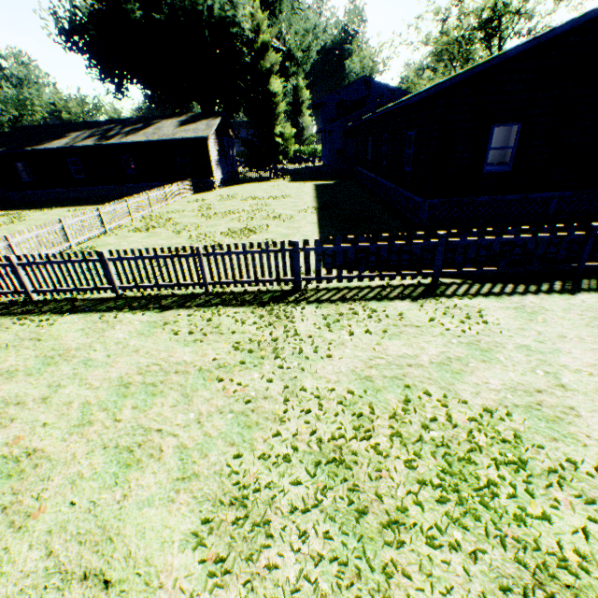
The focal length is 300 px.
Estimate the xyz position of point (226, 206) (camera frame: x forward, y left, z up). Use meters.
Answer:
(19.84, 4.81, 6.11)

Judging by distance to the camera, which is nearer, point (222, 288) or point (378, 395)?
point (378, 395)

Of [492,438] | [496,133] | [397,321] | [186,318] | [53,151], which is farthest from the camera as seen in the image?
[53,151]

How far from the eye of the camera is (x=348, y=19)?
76188 mm

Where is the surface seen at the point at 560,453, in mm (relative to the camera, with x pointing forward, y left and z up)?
(3504, -3060, -1812)

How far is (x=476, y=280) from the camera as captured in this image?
7695 millimetres

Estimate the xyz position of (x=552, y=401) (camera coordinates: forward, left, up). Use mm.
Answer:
(4176, -3543, -1429)

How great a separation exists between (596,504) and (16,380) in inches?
329

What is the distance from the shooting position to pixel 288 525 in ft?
9.91

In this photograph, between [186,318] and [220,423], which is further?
[186,318]

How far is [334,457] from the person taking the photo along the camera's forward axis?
11.7ft

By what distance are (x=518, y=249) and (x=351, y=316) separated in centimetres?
461

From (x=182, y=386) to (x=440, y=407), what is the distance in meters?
3.97

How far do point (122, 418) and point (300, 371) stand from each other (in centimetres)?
275

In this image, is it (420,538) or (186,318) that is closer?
(420,538)

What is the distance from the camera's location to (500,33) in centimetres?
3950

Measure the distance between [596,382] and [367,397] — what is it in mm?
3391

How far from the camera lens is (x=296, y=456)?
12.1 feet

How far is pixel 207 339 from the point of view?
20.0 ft

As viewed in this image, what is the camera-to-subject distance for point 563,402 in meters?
4.15

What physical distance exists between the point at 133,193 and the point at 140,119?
25.5 feet

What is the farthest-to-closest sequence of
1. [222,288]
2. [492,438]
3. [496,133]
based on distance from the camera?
[496,133], [222,288], [492,438]

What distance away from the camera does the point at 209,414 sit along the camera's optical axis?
436 centimetres
